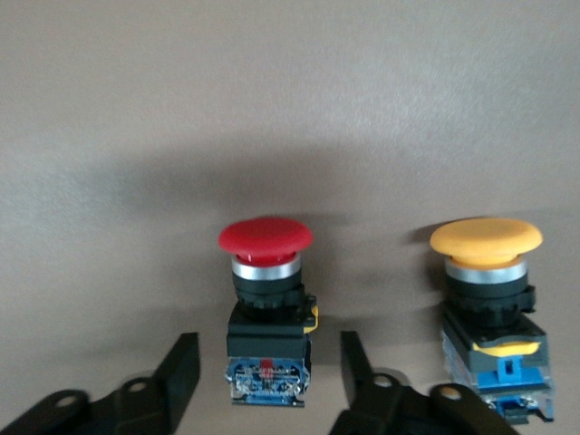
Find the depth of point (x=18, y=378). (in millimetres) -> Approximately 192mm.
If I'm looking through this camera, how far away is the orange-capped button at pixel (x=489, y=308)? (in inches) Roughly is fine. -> Maybe 5in.
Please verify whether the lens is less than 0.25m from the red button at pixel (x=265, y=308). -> yep
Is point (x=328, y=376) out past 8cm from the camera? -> yep
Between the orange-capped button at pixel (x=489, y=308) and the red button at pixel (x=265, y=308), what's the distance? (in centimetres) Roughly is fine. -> About 9cm.
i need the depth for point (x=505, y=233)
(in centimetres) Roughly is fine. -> Depth: 13cm.
